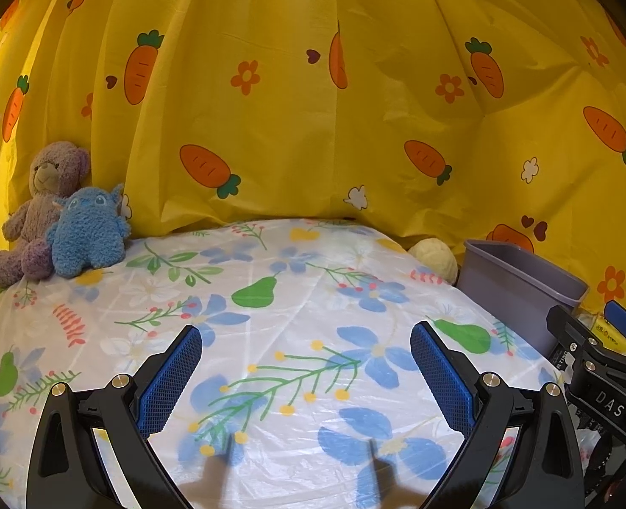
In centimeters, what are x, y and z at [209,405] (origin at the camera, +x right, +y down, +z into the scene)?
(-8.8, 12.9, 18.0)

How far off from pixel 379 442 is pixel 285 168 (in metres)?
0.502

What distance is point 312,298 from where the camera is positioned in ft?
1.147

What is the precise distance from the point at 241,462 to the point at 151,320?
218 millimetres

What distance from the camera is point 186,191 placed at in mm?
522

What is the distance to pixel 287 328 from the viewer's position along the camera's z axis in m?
0.290

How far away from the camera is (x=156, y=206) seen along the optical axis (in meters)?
0.441

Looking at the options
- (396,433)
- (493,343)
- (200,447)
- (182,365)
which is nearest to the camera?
(182,365)

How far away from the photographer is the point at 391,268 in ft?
1.435

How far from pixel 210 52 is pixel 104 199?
1.299ft

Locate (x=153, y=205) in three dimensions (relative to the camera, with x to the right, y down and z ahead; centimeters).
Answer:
(-31.8, -9.9, 43.8)

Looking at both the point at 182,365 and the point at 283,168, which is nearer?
the point at 182,365

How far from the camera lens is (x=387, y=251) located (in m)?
0.486

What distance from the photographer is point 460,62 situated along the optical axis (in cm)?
43.4

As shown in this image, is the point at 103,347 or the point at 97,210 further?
the point at 97,210

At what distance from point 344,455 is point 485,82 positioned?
79.2 centimetres

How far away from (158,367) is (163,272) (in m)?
0.366

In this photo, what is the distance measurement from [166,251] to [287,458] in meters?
0.424

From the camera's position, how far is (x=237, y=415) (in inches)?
6.93

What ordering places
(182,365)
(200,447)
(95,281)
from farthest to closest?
1. (95,281)
2. (200,447)
3. (182,365)

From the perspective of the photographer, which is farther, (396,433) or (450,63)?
(450,63)

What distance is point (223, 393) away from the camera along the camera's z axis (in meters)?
0.195

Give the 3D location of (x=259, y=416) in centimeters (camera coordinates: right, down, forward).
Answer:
(-4.3, 13.3, 17.8)
